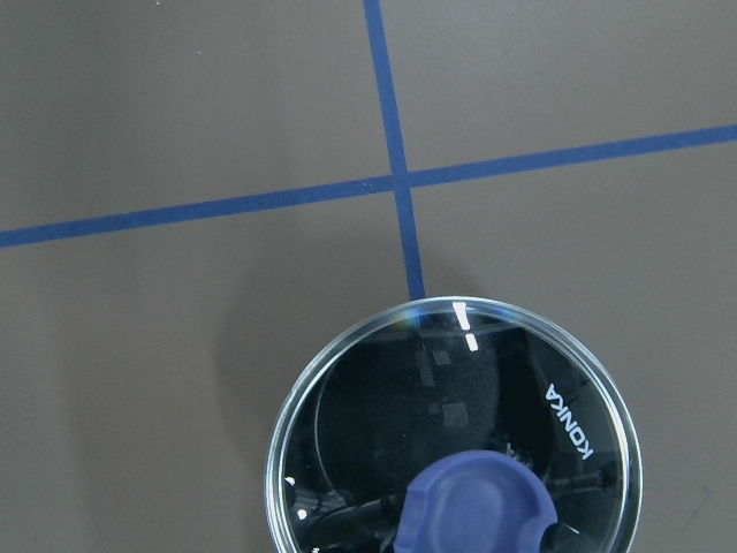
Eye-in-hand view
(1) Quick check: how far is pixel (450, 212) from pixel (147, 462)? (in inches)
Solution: It comes to 9.7 inches.
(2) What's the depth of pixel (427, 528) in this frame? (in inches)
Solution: Its depth is about 7.8 inches.
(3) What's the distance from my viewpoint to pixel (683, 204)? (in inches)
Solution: Roughly 13.2 inches.
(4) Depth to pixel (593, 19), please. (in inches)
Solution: The camera is 13.1 inches from pixel (593, 19).
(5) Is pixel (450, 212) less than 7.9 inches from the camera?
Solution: no
